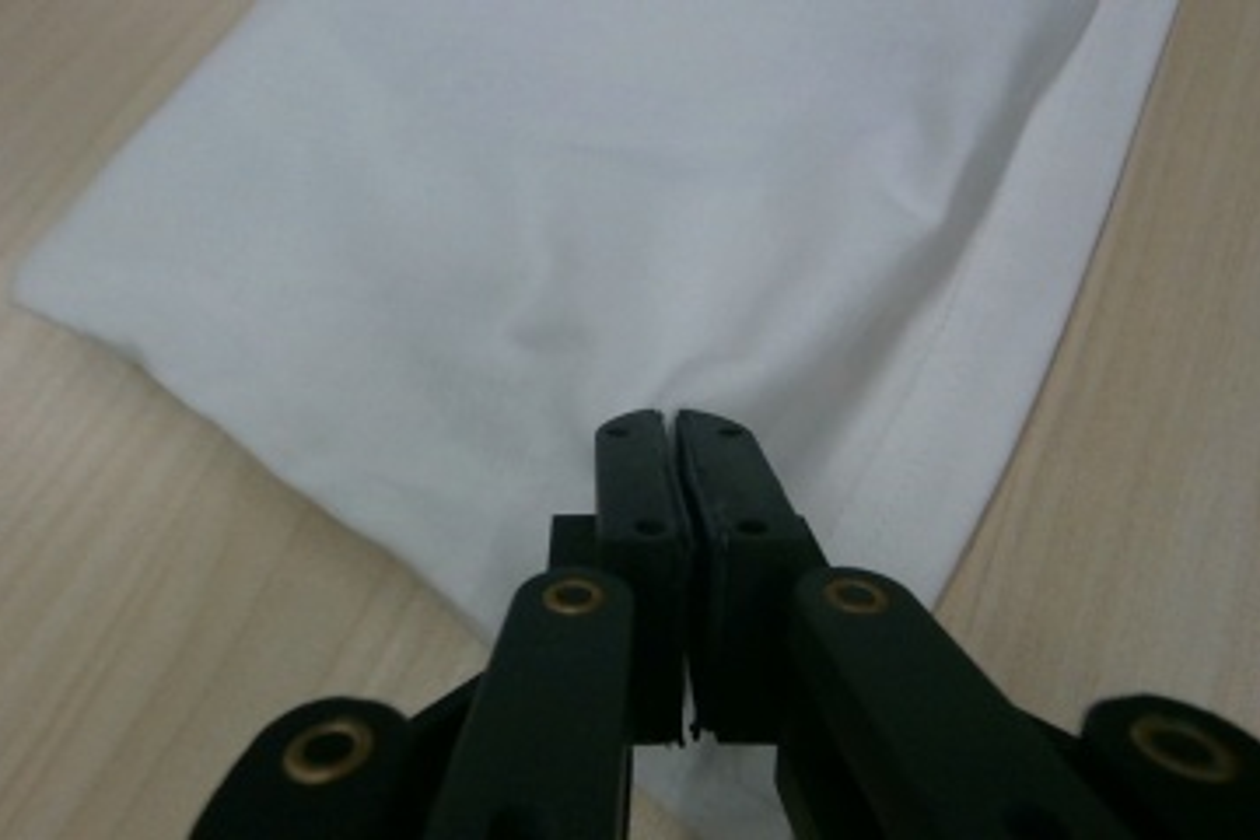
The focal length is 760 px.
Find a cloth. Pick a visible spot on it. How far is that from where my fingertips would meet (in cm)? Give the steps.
Where the fingertips would meet: at (670, 471), depth: about 11.4 cm
Cloth: at (565, 211), depth: about 15.6 cm
Forward = object depth - fingertip depth = 15.6 - 11.4 = 4.2 cm
Right of the fingertips: about -1.8 cm
Down from the fingertips: about -5.0 cm
Total distance = sqrt(forward^2 + right^2 + down^2) = sqrt(4.2^2 + (-1.8)^2 + (-5.0)^2) = 6.8 cm
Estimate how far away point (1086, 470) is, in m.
0.12
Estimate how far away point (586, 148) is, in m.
0.16
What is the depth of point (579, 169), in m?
0.16
